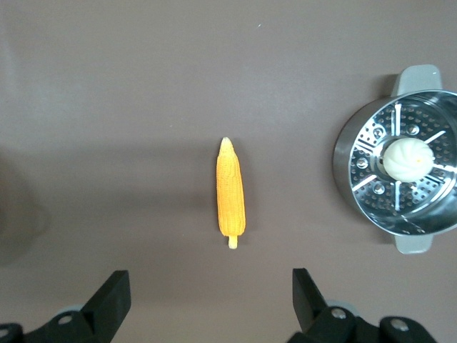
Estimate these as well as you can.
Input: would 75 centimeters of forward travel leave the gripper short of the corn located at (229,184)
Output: No.
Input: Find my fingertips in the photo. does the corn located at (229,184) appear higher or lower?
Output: Higher.
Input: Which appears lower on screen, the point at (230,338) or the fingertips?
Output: The point at (230,338).
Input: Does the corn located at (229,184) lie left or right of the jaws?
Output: Right.
